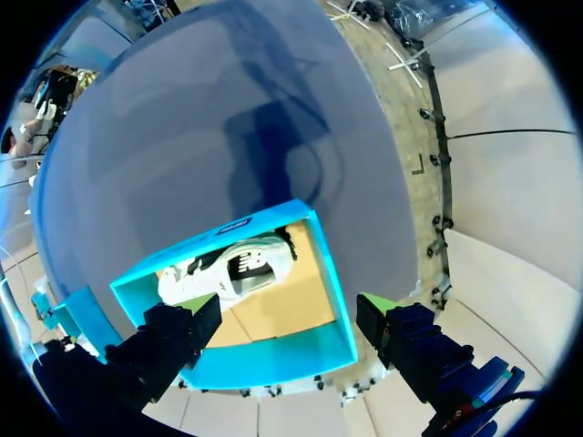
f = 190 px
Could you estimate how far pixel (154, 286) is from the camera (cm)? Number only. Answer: 34.0
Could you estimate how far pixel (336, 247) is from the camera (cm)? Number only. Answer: 37.4
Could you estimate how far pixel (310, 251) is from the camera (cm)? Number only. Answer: 36.7
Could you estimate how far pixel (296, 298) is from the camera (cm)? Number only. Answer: 38.7
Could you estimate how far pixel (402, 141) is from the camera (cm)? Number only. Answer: 107.8
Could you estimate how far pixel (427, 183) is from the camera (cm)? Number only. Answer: 114.9
